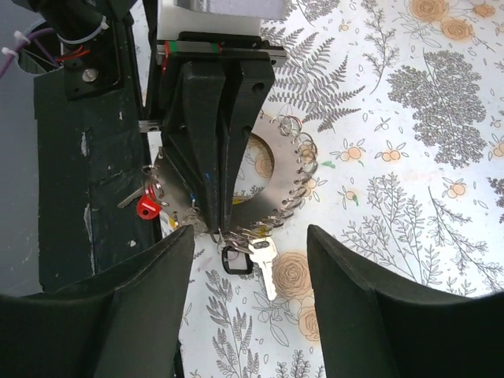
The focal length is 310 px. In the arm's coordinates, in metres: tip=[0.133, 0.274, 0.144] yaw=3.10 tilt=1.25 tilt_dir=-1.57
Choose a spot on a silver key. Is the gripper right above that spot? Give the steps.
Silver key: pixel (268, 272)
Going straight down, the gripper lands at: (269, 267)
Gap right in the picture ≈ -0.001 m
Gap up in the picture ≈ -0.004 m
Picture right, in the arm's axes = (cos(yaw), sin(yaw)) = (cos(3.10), sin(3.10)) = (-0.999, 0.042)
Picture up, in the arm's axes = (-sin(yaw), cos(yaw)) = (-0.042, -0.999)
Move = gap right * picture right + gap up * picture up = -0.001 * (-0.999, 0.042) + (-0.004) * (-0.042, -0.999) = (0.001, 0.004) m
Goal = tip + move = (0.133, 0.274) + (0.001, 0.004) = (0.134, 0.278) m
Length of the move = sqrt(0.001^2 + 0.004^2) = 0.004 m
Lined up (within 0.02 m)? 0.004 < 0.02, so yes
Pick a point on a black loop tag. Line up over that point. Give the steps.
Black loop tag: pixel (236, 257)
Going straight down, the gripper lands at: (269, 267)
Gap right in the picture ≈ -0.027 m
Gap up in the picture ≈ 0.008 m
Picture right, in the arm's axes = (cos(yaw), sin(yaw)) = (cos(3.10), sin(3.10)) = (-0.999, 0.042)
Picture up, in the arm's axes = (-sin(yaw), cos(yaw)) = (-0.042, -0.999)
Move = gap right * picture right + gap up * picture up = -0.027 * (-0.999, 0.042) + 0.008 * (-0.042, -0.999) = (0.027, -0.009) m
Goal = tip + move = (0.133, 0.274) + (0.027, -0.009) = (0.160, 0.265) m
Length of the move = sqrt(0.027^2 + (-0.009)^2) = 0.028 m
Lined up to begin with (within 0.02 m)? 0.028 >= 0.02, so no
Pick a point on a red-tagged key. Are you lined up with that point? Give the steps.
Red-tagged key: pixel (146, 207)
Going straight down, the gripper lands at: (269, 267)
Gap right in the picture ≈ -0.114 m
Gap up in the picture ≈ 0.055 m
Picture right, in the arm's axes = (cos(yaw), sin(yaw)) = (cos(3.10), sin(3.10)) = (-0.999, 0.042)
Picture up, in the arm's axes = (-sin(yaw), cos(yaw)) = (-0.042, -0.999)
Move = gap right * picture right + gap up * picture up = -0.114 * (-0.999, 0.042) + 0.055 * (-0.042, -0.999) = (0.112, -0.060) m
Goal = tip + move = (0.133, 0.274) + (0.112, -0.060) = (0.245, 0.214) m
Length of the move = sqrt(0.112^2 + (-0.060)^2) = 0.127 m
Lined up (within 0.02 m)? 0.127 >= 0.02, so no
